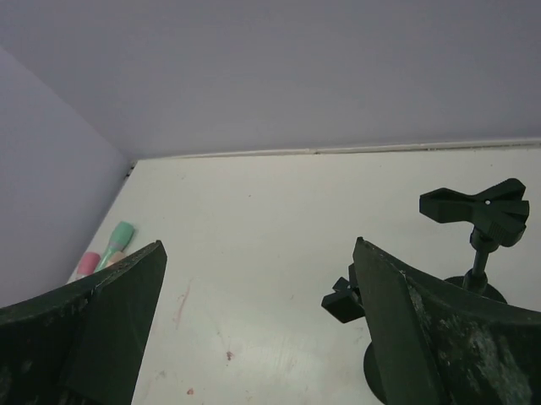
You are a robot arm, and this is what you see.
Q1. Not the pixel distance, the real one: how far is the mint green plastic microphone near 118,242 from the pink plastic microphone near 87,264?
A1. My estimate is 9.2 cm.

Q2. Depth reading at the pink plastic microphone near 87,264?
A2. Somewhere near 81.6 cm.

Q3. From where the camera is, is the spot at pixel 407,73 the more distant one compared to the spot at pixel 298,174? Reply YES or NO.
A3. NO

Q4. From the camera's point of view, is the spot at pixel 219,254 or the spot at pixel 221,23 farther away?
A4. The spot at pixel 219,254.

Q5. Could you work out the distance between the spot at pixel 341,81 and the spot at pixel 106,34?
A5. Looks like 48.6 cm.

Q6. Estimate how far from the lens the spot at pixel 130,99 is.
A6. That's 83.1 cm.

